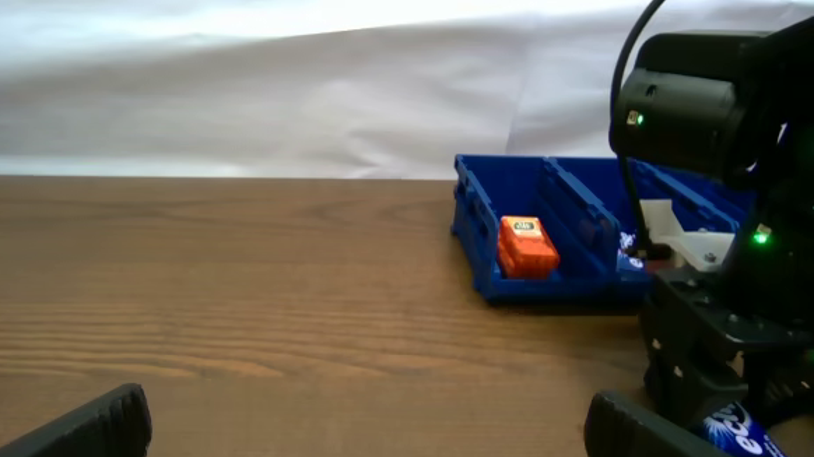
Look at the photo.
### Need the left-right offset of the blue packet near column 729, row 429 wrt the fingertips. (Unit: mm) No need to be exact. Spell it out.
Two hundred seven millimetres right

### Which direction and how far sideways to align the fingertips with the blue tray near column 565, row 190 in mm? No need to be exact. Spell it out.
One hundred seventy-two millimetres right

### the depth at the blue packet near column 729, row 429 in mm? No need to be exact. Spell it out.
Two hundred sixty millimetres

